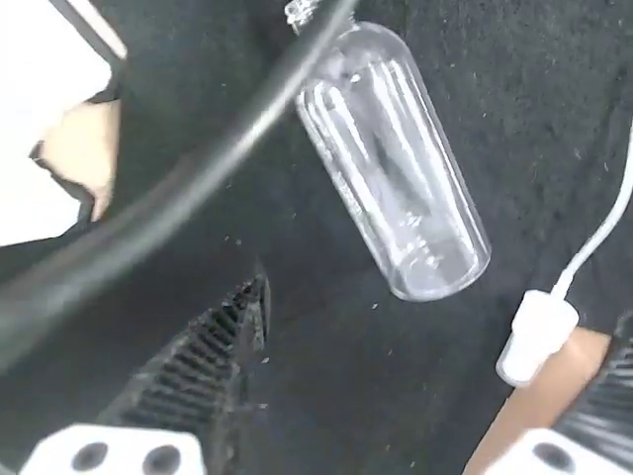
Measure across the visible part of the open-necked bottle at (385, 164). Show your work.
Physical size ≈ 4.8 cm
Edges: (338, 188), (444, 135)
Apparent size = sqrt((444 - 338)^2 + (188 - 135)^2) = 119 px
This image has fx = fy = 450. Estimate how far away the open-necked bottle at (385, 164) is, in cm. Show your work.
Distance from the camera = focal length * physical size / apparent size = 450 * 4.8 / 119 = 18.2 cm
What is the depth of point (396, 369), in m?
0.227
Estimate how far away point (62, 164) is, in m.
0.173
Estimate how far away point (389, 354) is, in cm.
22.3
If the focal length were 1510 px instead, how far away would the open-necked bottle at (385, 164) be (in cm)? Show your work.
Distance from the camera = focal length * physical size / apparent size = 1510 * 4.8 / 119 = 60.9 cm
